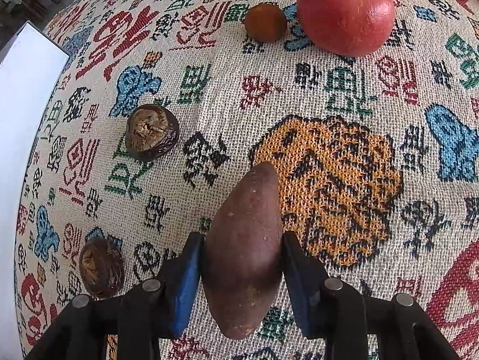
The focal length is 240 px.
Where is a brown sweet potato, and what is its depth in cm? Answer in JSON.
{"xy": [245, 256], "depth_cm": 9.4}
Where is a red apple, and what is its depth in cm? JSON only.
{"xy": [346, 8], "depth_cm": 9.9}
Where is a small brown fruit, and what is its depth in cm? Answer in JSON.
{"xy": [266, 22], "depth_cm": 14.3}
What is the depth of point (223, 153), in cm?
14.9
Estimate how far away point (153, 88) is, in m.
0.183
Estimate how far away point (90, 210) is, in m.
0.170
